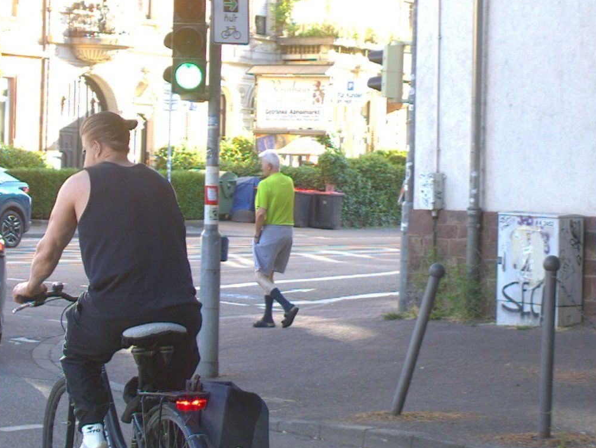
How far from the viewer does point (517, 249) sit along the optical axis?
62.7 ft

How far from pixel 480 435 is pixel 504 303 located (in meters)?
7.57

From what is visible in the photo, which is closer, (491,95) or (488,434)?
(488,434)

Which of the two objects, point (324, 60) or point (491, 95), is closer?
point (491, 95)

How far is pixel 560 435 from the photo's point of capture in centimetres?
1156

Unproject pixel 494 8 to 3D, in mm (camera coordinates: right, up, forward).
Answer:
(1908, 2082, 19828)

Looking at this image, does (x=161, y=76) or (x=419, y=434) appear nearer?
(x=419, y=434)

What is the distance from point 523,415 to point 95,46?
46.0 m

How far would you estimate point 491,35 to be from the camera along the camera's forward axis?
19.9 meters

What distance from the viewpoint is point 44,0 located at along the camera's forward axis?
5635cm

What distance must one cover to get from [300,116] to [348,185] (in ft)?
9.19

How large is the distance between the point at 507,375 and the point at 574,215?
12.0 ft

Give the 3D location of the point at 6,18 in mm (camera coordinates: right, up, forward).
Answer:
(-6567, 4599, 45551)

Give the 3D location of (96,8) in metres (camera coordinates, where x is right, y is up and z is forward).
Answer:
(-5.75, 6.10, 57.74)

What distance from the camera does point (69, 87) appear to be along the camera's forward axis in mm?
57243

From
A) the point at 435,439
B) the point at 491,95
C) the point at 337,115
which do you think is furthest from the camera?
the point at 337,115

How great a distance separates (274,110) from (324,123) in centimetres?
179

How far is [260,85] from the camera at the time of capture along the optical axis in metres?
65.9

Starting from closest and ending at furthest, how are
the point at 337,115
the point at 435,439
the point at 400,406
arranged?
the point at 435,439 → the point at 400,406 → the point at 337,115

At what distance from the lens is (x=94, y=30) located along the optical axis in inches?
2277

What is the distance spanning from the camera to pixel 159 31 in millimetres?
61103

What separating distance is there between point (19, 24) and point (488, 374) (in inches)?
1338

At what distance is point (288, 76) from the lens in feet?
198
